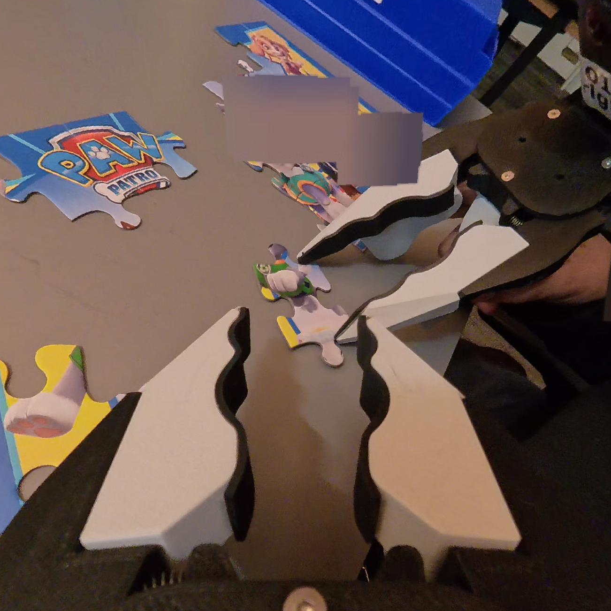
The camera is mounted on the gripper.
Point (87, 278) appears at a camera distance of 174 mm.
The distance from the camera to point (332, 300) exceeds that to point (483, 469) by 160 mm.
Comparing point (598, 223) with point (368, 223), the object at greater depth is point (368, 223).
From the viewpoint of this photo, point (599, 84) is 176 mm away.
